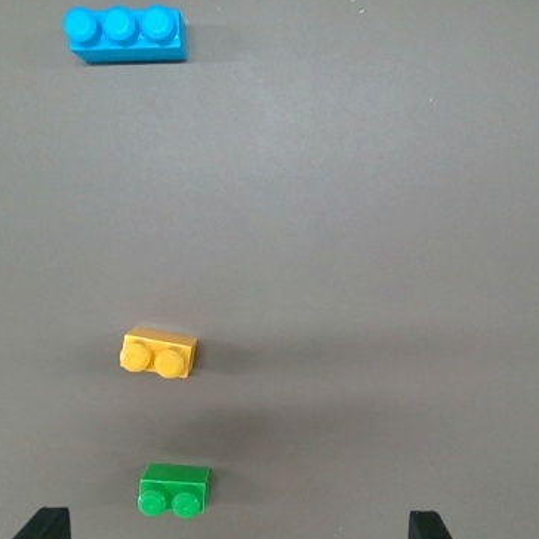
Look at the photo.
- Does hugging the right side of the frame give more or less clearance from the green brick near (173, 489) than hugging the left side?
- More.
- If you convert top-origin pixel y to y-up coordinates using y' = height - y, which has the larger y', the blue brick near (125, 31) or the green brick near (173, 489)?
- The blue brick.
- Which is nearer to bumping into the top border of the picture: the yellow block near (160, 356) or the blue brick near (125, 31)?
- The blue brick.
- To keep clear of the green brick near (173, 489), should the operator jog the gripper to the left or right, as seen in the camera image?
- Right.
